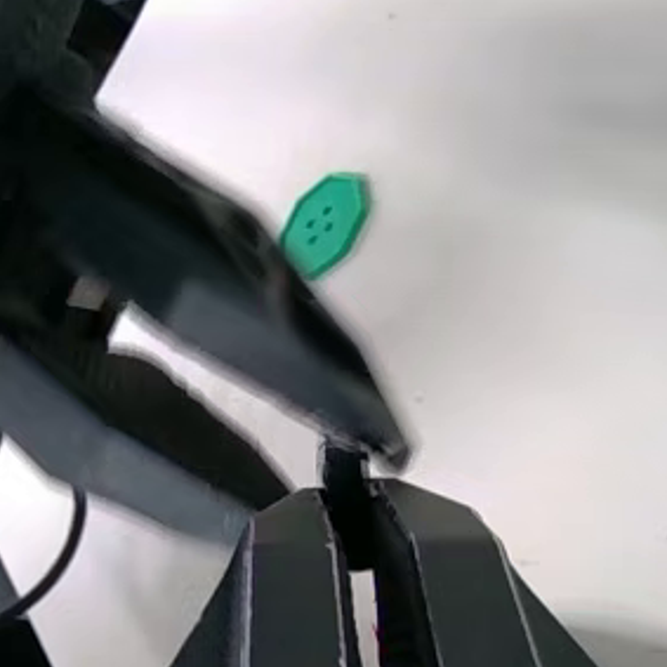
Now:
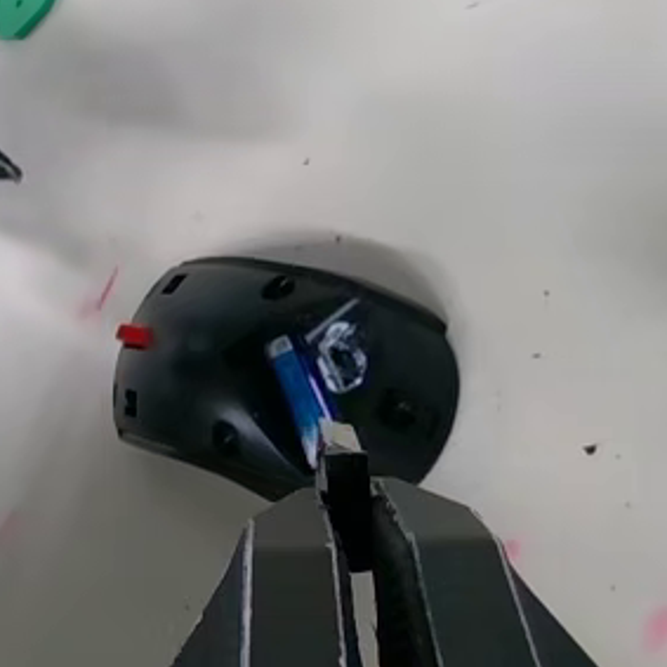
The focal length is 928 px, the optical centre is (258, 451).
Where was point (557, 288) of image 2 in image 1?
out of view
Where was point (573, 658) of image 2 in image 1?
on the gripper
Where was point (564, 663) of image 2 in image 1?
on the gripper
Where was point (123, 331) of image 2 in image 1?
out of view
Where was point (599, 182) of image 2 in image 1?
out of view
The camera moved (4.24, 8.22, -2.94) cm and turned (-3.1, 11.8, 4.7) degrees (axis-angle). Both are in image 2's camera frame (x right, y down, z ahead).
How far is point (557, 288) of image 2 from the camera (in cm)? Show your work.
Match in image 1: out of view, so can't triangulate
Depth: about 21.1 cm
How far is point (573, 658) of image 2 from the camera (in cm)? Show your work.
Match in image 1: it moves with the camera, so can't triangulate
Depth: about 6.9 cm
